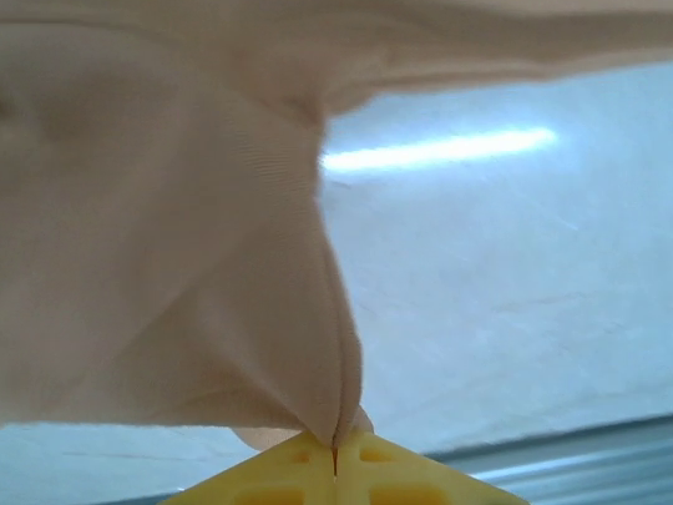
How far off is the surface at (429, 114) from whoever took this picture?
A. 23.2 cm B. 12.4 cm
B. 12.4 cm
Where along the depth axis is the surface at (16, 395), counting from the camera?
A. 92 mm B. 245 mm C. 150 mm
C. 150 mm
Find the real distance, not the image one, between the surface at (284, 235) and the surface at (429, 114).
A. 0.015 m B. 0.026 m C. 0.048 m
C. 0.048 m
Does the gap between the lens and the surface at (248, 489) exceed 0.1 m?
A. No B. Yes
A. No
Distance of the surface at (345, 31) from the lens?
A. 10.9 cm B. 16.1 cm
A. 10.9 cm
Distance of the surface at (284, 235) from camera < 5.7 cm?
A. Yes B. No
B. No
